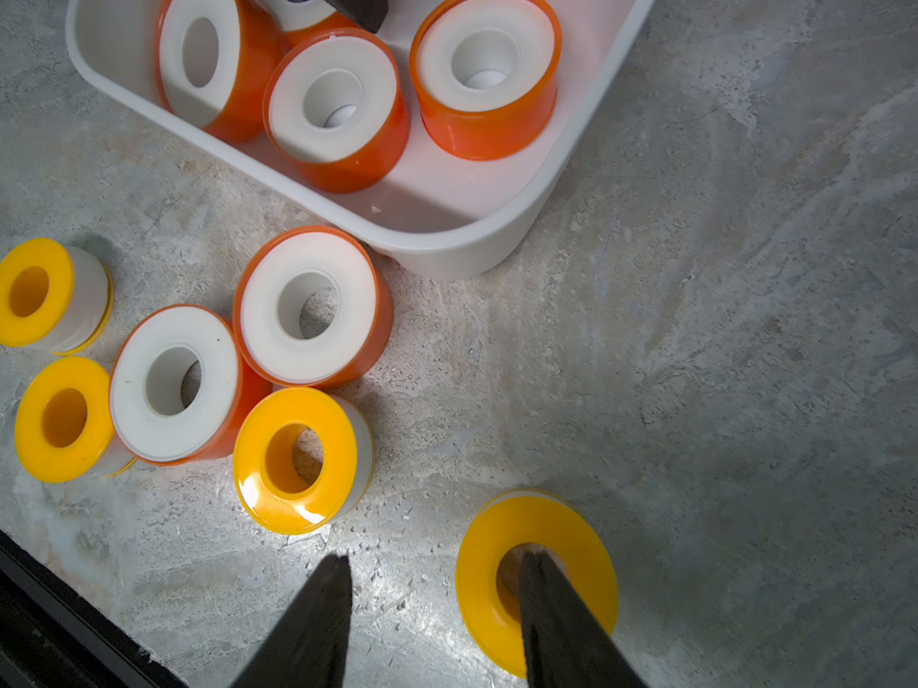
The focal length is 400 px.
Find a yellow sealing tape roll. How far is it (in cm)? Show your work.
Position in the image: (67, 443)
Endpoints: (48, 365), (82, 475)
Size in the image = √((82 − 48)² + (475 − 365)²) = 115 px
Real size ≈ 5.8 cm
Distance from the camera = focal length × real size ÷ size in the image = 400 × 5.8 ÷ 115 = 20.2 cm
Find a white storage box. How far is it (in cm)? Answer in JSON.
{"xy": [448, 214], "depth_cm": 19.9}
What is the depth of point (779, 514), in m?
0.15
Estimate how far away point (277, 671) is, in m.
0.06
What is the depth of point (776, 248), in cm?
17.1
